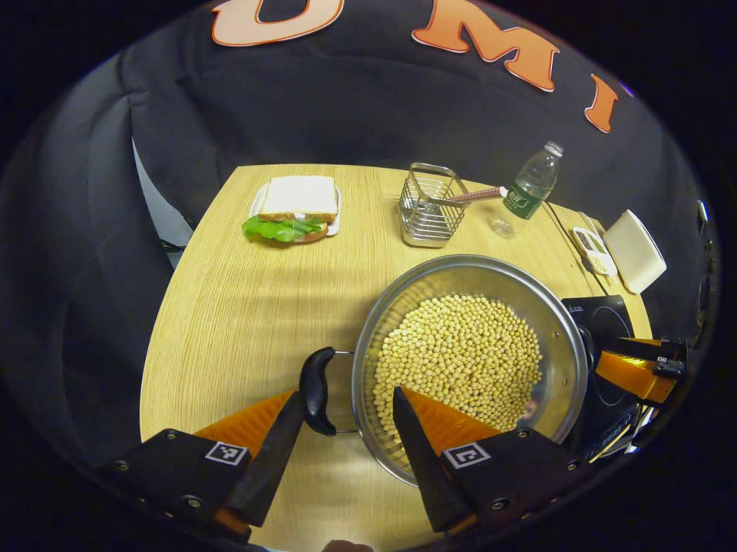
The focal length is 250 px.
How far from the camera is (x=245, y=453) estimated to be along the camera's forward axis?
55 millimetres

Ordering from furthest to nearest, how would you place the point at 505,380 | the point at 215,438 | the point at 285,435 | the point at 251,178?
the point at 251,178
the point at 505,380
the point at 285,435
the point at 215,438

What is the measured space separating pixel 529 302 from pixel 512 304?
0.023 metres

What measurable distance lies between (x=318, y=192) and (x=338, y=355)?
0.227 m

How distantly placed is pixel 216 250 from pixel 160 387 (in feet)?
0.682

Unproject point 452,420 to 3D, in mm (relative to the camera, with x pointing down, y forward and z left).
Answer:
(80, 96, -44)

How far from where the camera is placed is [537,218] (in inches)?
17.58

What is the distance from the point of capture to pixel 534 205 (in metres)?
0.305

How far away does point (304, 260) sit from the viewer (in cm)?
28.6

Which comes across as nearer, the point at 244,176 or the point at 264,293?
the point at 264,293

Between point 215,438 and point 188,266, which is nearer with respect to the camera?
point 215,438

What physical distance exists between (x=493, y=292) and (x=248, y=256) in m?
0.301

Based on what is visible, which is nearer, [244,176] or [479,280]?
[479,280]

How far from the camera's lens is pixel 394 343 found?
23.4 centimetres

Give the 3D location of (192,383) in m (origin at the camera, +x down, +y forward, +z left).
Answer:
(0.123, 0.175, 0.172)

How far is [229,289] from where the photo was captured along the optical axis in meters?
0.247

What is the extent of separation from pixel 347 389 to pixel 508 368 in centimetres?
18.6

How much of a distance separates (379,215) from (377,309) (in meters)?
0.211

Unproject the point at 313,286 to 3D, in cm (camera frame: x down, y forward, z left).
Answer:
(1.3, 26.7, 6.1)

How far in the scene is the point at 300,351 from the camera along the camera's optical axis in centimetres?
22.1

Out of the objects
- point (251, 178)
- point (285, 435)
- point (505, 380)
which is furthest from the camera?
point (251, 178)

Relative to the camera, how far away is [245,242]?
289mm

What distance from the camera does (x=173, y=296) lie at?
22.5cm
